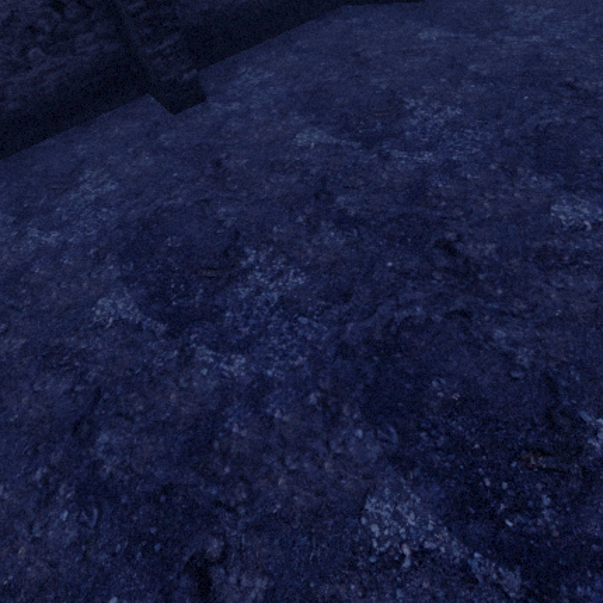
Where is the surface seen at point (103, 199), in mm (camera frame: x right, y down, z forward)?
(-2636, -1368, 5906)

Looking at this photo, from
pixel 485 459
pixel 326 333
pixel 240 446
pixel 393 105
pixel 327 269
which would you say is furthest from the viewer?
pixel 393 105

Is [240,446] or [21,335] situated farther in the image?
[21,335]

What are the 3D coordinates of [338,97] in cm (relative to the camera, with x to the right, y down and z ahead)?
(55, -305, 648)

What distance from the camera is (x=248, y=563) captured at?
300 centimetres

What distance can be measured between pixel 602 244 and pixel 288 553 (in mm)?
3655

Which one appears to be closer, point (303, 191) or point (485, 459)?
point (485, 459)

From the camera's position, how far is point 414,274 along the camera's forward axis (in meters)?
4.18

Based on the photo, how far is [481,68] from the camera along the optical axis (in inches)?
247

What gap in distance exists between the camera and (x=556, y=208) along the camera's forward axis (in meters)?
4.37

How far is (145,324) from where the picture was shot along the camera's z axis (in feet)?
14.5

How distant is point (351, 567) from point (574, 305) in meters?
2.64

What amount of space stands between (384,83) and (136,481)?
238 inches

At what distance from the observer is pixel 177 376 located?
13.0 feet

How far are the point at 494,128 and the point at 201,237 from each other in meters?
3.78

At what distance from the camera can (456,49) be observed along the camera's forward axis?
6.76 m

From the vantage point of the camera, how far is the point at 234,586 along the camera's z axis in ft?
9.63

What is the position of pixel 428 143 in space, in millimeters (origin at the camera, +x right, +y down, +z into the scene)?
(1563, -1956, 5391)

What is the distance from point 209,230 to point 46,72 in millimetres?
4306

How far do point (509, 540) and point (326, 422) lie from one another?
4.49 ft

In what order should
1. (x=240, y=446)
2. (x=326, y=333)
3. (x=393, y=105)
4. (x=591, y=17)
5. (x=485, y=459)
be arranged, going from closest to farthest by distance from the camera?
(x=485, y=459) < (x=240, y=446) < (x=326, y=333) < (x=393, y=105) < (x=591, y=17)

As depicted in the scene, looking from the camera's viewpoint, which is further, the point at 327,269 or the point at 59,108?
the point at 59,108

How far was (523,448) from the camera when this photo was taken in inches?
122
